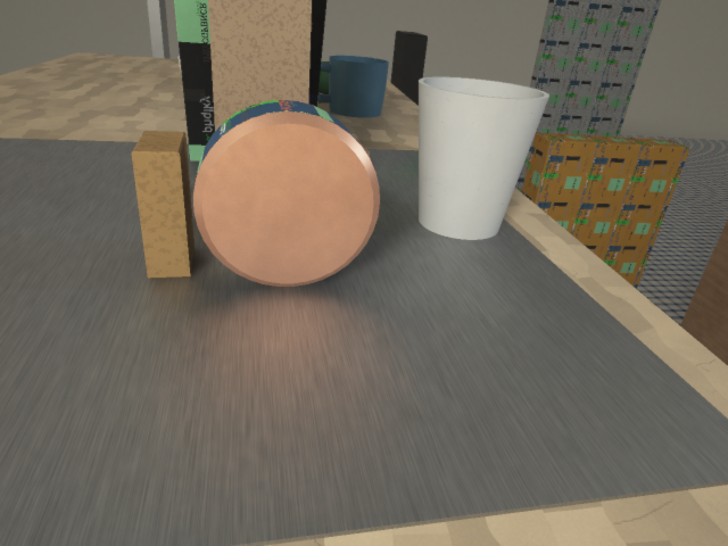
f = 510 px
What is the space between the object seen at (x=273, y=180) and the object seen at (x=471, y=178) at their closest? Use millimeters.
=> 61 mm
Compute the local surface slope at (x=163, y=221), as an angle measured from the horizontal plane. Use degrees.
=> 90°
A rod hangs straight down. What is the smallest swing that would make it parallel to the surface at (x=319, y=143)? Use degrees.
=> 0°
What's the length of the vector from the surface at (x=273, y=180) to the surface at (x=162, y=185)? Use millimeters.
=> 52 mm
